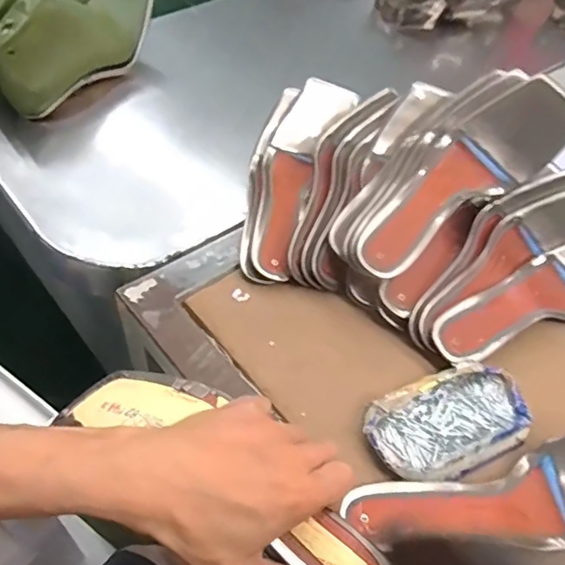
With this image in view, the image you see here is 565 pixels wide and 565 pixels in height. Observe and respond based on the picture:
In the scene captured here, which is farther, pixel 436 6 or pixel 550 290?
pixel 436 6

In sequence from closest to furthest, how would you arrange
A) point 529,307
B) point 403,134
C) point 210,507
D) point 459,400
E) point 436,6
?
1. point 210,507
2. point 459,400
3. point 529,307
4. point 403,134
5. point 436,6

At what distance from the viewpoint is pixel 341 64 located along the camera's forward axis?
1.135m

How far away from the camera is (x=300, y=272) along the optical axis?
1.682 ft

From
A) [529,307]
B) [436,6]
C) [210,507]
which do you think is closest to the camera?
[210,507]

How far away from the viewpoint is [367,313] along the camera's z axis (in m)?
0.508

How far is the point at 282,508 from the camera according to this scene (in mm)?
273

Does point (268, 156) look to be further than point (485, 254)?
Yes

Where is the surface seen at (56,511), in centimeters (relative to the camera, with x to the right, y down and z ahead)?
(-10.2, 10.3, 23.4)

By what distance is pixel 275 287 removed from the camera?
518 mm

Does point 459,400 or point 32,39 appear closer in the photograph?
point 459,400

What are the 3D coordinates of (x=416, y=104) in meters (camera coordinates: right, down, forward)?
(0.131, -0.172, 0.585)

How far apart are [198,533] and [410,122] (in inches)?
18.40

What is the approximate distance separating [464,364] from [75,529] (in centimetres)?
76.3

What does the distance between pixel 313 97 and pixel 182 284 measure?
24.8 cm

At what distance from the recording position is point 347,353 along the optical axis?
474 millimetres

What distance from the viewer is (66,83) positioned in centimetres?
65.2

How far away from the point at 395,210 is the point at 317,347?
136 millimetres

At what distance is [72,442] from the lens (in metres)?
0.251

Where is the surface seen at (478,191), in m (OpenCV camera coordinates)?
(0.178, -0.080, 0.534)

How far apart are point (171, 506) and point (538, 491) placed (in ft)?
0.962

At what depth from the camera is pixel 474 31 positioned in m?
0.888

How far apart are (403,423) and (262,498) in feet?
0.665
